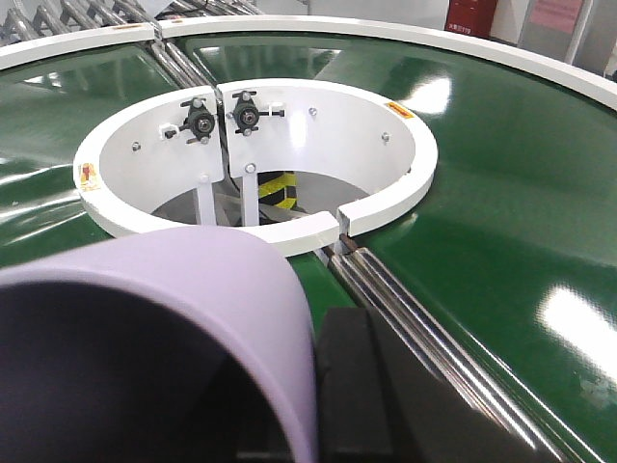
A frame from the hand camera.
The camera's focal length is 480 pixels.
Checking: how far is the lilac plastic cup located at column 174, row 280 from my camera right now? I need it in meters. It's 0.088 m away.
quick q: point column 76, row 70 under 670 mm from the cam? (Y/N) N
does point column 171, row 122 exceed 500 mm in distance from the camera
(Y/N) Y
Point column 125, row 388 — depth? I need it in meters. Estimated at 0.140 m.
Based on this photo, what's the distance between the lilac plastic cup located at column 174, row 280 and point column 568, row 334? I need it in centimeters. 60.3 cm or so.
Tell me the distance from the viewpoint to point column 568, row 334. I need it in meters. I'd estimate 0.571 m.
